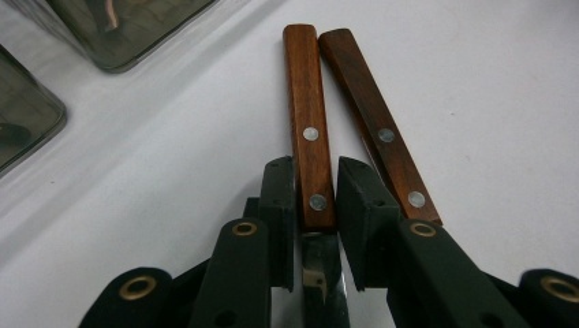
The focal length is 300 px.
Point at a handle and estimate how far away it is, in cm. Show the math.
Pixel: (383, 140)
Endpoints: (363, 137), (393, 122)
Size in pixels = sqrt((393 - 363)**2 + (137 - 122)**2) = 34 px
Actual size ~ 1.3 cm
Distance from the camera = focal length * actual size / size in pixels = 300 * 1.3 / 34 = 11.5 cm
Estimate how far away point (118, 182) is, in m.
0.12
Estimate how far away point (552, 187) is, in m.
0.12
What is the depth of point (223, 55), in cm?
14.5
